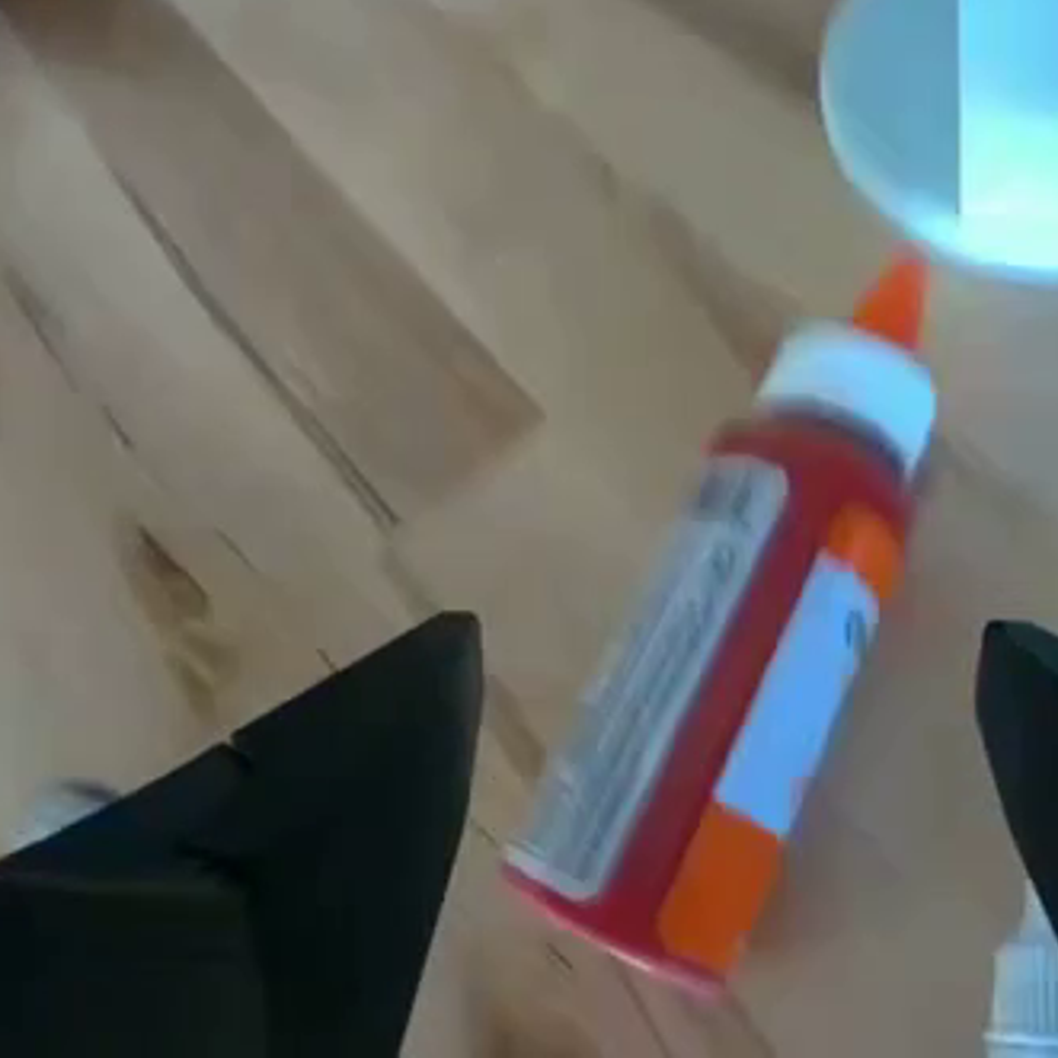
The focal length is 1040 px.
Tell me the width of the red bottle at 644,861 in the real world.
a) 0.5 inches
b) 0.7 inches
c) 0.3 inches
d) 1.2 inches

d) 1.2 inches

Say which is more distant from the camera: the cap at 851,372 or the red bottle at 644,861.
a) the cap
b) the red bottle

a) the cap

